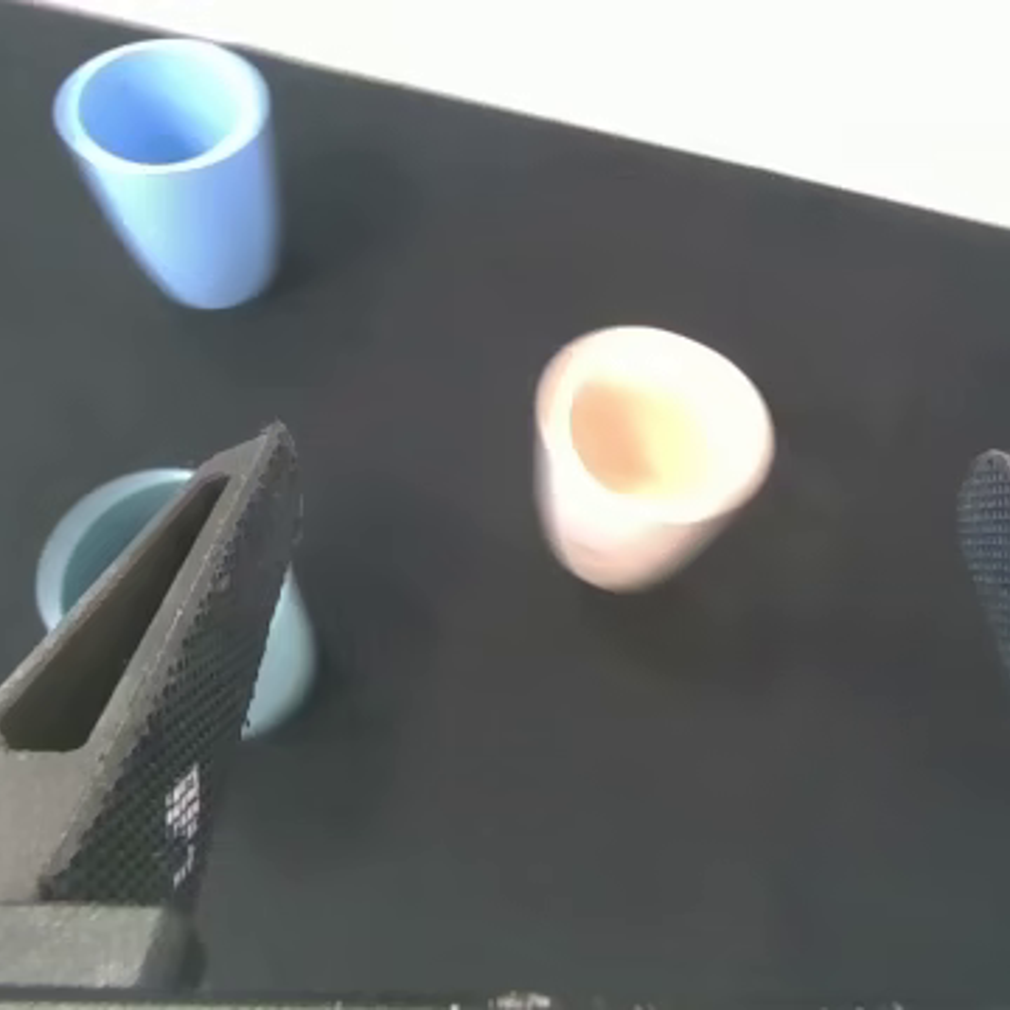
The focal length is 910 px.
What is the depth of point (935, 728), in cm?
39.8
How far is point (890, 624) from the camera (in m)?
0.42
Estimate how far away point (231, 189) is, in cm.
37.9
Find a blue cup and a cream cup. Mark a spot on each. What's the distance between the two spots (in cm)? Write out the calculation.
Blue cup: pixel (169, 169), depth: about 35.5 cm
Cream cup: pixel (652, 447), depth: about 38.6 cm
Difference across the image: about 21.9 cm
Depth difference = 38.6 - 35.5 = 3.1 cm
Total distance = sqrt(difference across the image^2 + depth difference^2) = sqrt(21.9^2 + 3.1^2) = 22.1 cm
